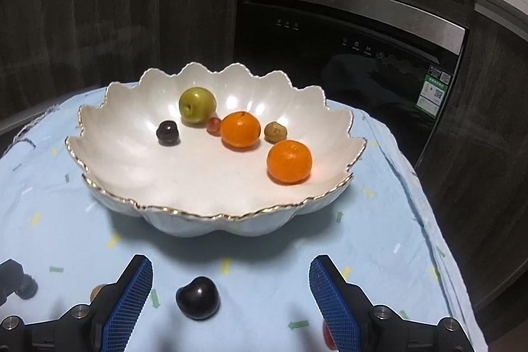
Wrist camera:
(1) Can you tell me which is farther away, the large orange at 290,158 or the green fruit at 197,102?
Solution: green fruit
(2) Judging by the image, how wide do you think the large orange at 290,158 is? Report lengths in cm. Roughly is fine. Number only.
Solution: 4
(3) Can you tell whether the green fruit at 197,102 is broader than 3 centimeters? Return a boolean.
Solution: True
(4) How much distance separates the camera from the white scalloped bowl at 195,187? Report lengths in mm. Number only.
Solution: 248
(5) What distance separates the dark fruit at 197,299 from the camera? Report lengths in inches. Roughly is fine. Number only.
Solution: 6
